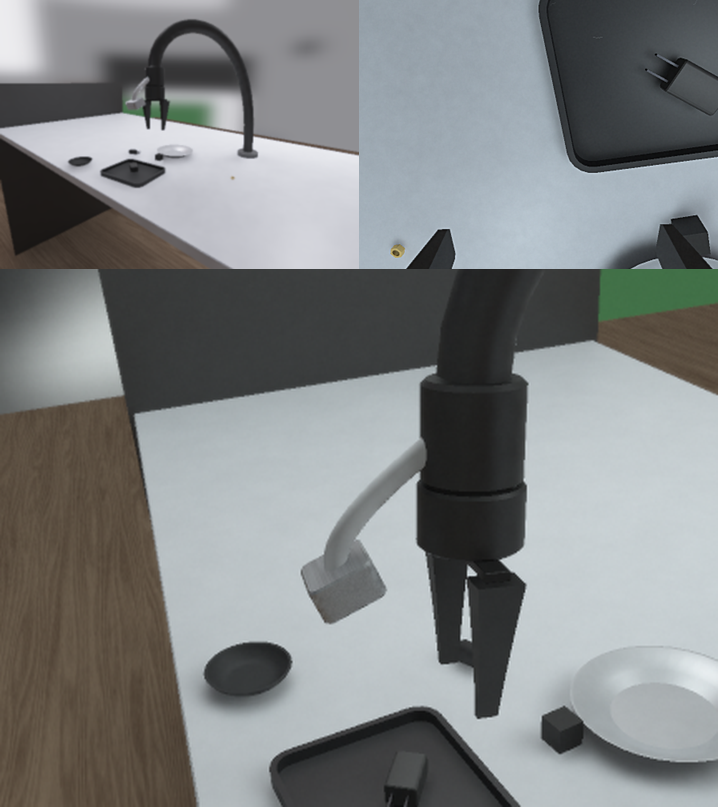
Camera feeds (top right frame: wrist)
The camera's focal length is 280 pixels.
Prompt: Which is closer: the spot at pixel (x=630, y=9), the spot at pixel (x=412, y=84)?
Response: The spot at pixel (x=630, y=9)

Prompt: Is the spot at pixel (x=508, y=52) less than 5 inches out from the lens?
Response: No

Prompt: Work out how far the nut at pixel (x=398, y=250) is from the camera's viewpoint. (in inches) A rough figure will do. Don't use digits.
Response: Thirteen inches

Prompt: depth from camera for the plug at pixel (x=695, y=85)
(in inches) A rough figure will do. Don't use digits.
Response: Eight inches

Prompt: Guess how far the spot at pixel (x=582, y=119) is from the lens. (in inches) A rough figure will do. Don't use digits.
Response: Ten inches

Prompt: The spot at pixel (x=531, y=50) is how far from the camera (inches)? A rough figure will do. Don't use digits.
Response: Nine inches

